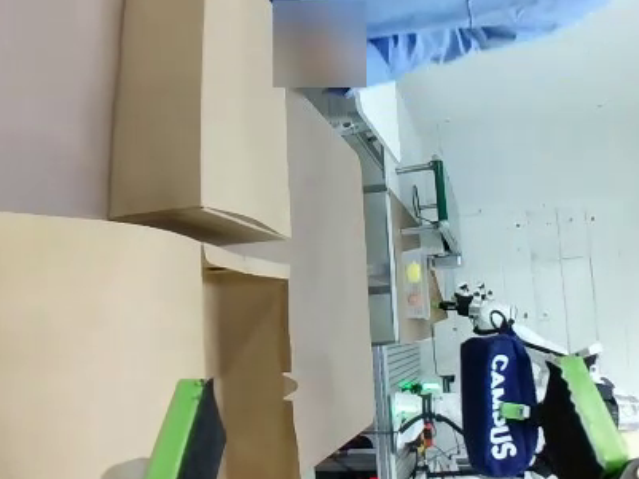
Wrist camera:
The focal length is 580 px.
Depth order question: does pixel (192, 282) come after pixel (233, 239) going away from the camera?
no
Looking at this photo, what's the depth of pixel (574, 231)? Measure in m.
That's 3.339 m.
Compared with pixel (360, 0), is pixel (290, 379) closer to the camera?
yes
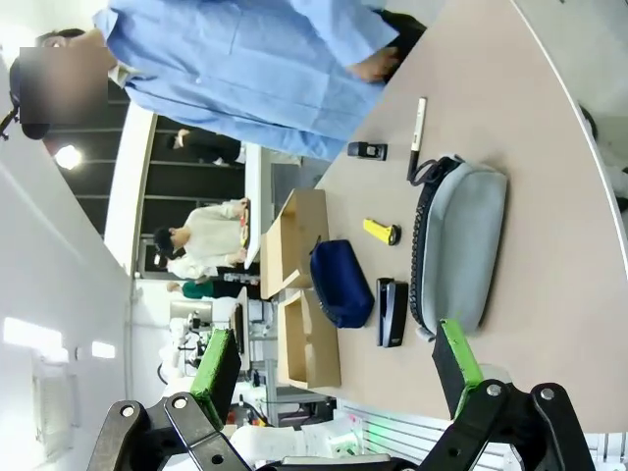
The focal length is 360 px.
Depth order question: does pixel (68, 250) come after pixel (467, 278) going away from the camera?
yes
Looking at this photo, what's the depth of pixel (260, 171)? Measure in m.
That's 2.512 m.
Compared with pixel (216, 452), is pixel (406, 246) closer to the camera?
no
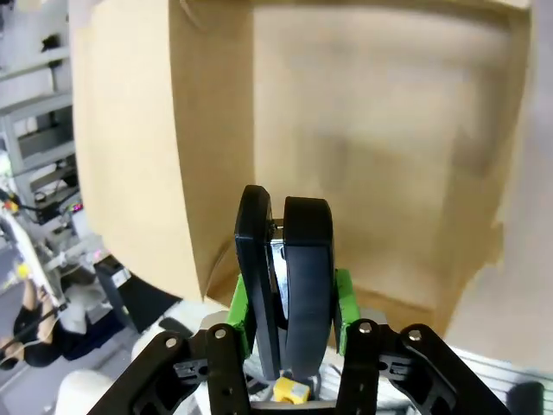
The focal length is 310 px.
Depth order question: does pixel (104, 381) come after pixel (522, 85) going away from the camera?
yes
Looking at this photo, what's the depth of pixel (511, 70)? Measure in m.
That's 0.139 m.
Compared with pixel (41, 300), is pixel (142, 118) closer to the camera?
yes
